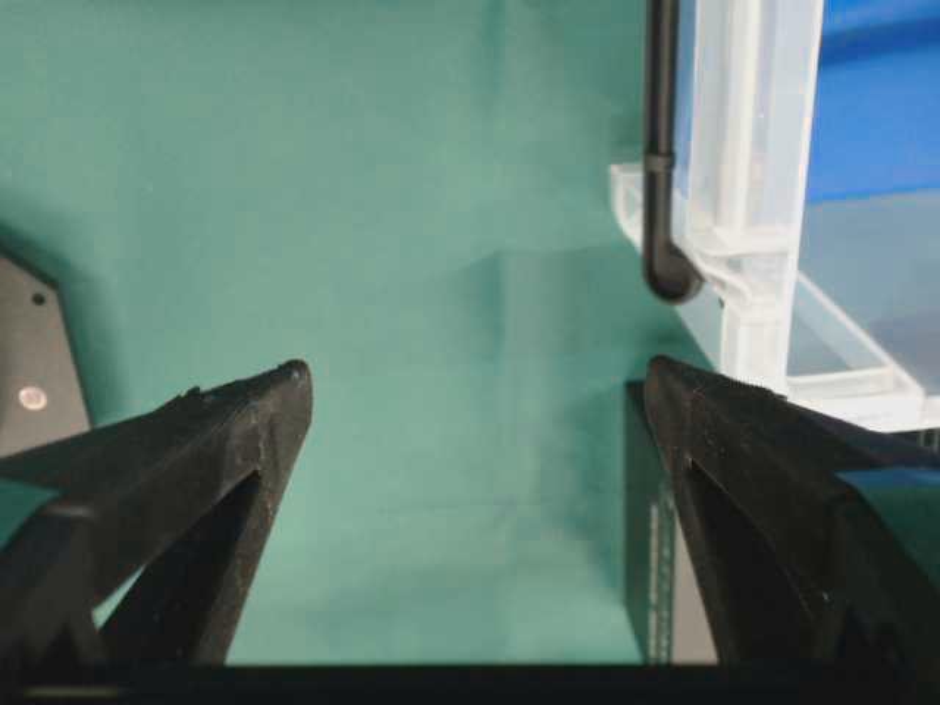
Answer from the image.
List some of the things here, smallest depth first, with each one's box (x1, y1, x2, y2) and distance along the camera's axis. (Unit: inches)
black rod: [642, 0, 702, 304]; 12.0 in
clear plastic container: [611, 0, 940, 430]; 12.3 in
blue plastic object: [808, 0, 940, 201]; 14.8 in

